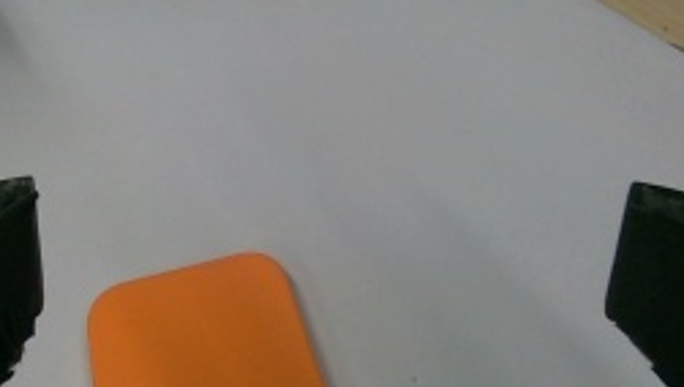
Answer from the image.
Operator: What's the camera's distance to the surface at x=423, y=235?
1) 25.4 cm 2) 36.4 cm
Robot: 1
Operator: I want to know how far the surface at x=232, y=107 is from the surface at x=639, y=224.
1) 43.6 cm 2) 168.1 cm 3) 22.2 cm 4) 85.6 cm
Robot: 3
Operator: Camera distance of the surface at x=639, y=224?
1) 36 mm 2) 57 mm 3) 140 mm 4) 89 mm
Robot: 4
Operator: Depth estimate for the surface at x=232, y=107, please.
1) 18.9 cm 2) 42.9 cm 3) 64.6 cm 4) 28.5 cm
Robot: 4
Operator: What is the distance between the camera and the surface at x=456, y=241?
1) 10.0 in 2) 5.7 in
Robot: 1
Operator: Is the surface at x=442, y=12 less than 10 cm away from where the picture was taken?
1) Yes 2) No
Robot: 2
